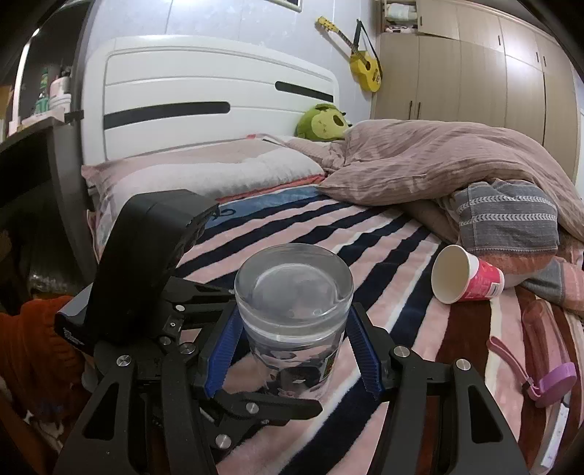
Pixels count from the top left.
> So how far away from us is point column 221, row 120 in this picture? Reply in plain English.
From where the picture was taken, point column 221, row 120 is about 31.1 inches away.
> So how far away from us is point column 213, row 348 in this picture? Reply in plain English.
From where the picture was taken, point column 213, row 348 is about 3.1 inches away.
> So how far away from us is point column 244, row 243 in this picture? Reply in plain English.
From where the picture was taken, point column 244, row 243 is about 14.1 inches away.
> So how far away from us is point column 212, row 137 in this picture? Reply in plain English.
From where the picture was taken, point column 212, row 137 is about 31.5 inches away.
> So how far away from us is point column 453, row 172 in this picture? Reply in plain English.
From where the picture was taken, point column 453, row 172 is about 15.2 inches away.
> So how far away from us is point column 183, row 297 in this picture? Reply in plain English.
From where the picture was taken, point column 183, row 297 is about 6.1 inches away.
